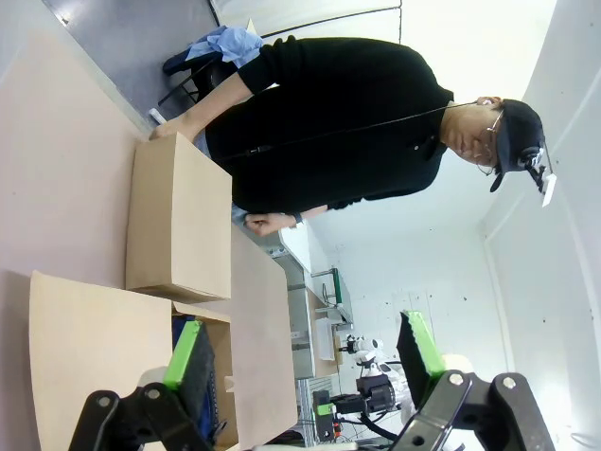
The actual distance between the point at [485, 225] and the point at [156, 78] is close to 3.9 m.
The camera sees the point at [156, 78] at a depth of 1.9 m.
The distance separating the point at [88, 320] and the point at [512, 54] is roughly 3.8 m.
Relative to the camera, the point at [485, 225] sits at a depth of 3.9 m.
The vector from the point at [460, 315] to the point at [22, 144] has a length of 4.0 m.
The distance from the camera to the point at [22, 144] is 0.3 m.
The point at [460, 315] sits 3.5 m from the camera.
